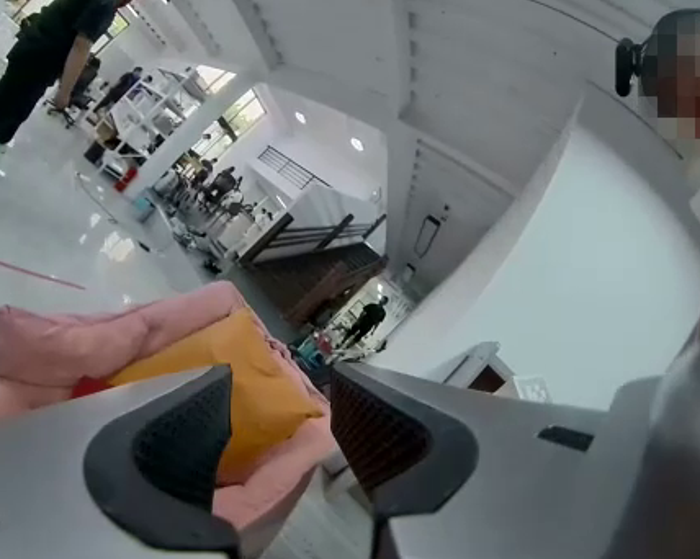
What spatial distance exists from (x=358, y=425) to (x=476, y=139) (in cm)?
248.5

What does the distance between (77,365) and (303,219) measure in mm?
4408

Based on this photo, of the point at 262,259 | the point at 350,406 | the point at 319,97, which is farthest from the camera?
the point at 262,259

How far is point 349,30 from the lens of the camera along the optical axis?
5.305ft

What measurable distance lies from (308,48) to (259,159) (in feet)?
7.812

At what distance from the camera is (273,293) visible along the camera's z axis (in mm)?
4070

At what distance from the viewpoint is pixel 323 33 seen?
1.776 metres

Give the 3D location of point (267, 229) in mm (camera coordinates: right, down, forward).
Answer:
(-1421, -865, 4092)

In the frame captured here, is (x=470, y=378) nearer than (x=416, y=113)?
Yes

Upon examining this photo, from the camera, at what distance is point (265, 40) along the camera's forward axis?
2.138 meters

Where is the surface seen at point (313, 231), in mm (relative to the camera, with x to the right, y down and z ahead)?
(-755, -1016, 5144)

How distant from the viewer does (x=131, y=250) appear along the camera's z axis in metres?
1.767

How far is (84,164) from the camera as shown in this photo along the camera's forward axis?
173.3cm

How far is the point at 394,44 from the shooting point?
1.377m

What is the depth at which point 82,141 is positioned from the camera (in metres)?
1.945

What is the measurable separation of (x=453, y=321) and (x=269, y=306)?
3.355m

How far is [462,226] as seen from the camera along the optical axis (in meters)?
3.210

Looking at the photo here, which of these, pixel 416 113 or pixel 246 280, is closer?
pixel 416 113

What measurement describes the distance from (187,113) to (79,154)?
169.4cm

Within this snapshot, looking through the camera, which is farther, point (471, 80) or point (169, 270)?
point (169, 270)

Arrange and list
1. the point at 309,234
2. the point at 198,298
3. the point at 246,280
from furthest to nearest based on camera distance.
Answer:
the point at 309,234 > the point at 246,280 > the point at 198,298

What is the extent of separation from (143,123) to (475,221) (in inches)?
177.36

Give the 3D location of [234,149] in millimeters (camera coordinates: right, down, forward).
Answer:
(-2048, -2414, 3831)
